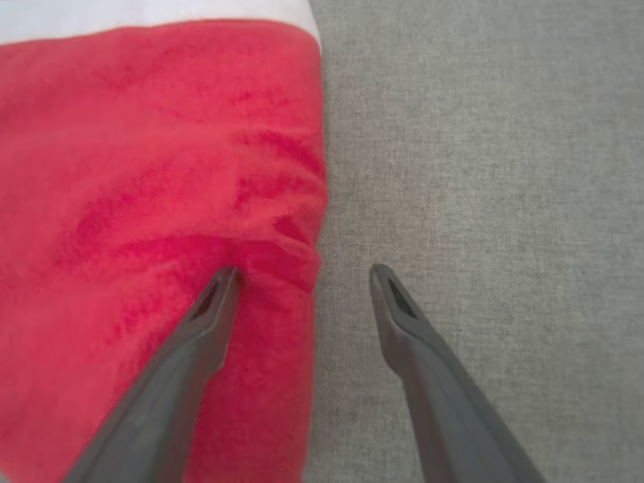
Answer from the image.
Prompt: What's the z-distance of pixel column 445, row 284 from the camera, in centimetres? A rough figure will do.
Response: approx. 11 cm

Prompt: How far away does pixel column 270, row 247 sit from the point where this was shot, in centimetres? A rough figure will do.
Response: approx. 10 cm

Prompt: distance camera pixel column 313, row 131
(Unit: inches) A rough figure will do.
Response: approx. 4 in

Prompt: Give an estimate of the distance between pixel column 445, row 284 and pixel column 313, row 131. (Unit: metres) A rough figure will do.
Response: approx. 0.07 m

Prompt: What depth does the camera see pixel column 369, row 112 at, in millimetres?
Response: approx. 129 mm

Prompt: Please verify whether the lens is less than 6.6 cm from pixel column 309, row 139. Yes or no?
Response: no

